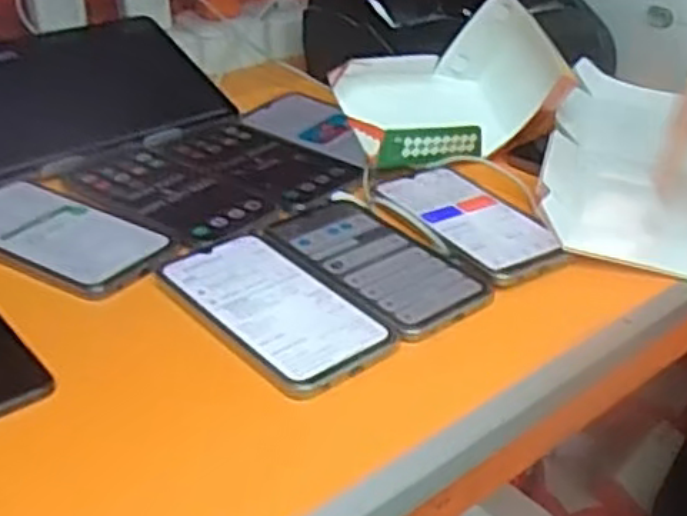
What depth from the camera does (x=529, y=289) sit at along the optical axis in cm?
61.0

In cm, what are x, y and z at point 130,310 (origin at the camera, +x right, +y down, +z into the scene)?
(-13.1, 3.3, 60.5)

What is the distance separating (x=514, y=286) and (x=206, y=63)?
1.659ft

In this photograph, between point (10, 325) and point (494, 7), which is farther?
point (494, 7)

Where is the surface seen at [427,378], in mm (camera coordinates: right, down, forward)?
(53, 74, 551)

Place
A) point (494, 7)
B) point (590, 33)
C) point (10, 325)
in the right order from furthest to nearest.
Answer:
point (590, 33)
point (494, 7)
point (10, 325)

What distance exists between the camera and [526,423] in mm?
509

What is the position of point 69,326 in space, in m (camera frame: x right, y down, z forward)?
(-0.164, 0.042, 0.592)

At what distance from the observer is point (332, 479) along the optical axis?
537 mm

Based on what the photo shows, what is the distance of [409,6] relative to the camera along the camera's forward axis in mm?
950

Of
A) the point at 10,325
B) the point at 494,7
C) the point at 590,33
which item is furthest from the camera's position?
the point at 590,33

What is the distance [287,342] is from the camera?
1.849ft

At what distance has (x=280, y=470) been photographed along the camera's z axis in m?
0.538

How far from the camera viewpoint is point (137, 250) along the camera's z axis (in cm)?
66.5

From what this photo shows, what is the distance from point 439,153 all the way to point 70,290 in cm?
31.0

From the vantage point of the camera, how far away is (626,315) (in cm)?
58.2

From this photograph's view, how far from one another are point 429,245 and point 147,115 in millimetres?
347

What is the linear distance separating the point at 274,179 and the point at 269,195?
26mm

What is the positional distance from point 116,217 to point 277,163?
0.464ft

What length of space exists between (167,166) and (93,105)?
141mm

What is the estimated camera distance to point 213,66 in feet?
3.252
